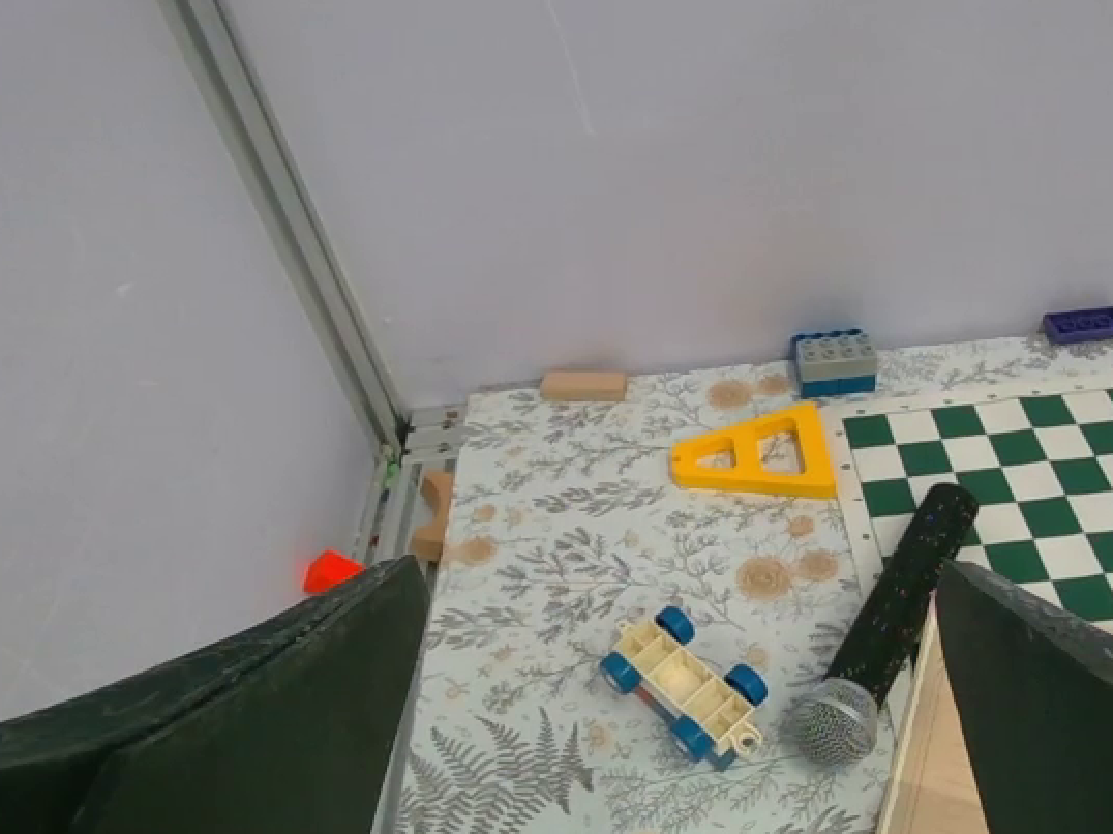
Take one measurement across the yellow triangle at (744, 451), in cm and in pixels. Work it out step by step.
Physical size: about 12.4 cm
Opposite edges: (671, 451), (826, 451)
Size in the image = 826 - 671 = 155 px
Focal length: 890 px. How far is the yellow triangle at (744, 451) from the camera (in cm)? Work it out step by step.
Distance from the camera = focal length * physical size / size in the image = 890 * 12.4 / 155 = 71.2 cm
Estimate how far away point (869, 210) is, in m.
0.71
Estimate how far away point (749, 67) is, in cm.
62.5
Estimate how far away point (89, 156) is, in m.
0.46
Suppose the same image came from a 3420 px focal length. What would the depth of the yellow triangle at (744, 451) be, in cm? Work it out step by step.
Distance from the camera = focal length * physical size / size in the image = 3420 * 12.4 / 155 = 273.6 cm
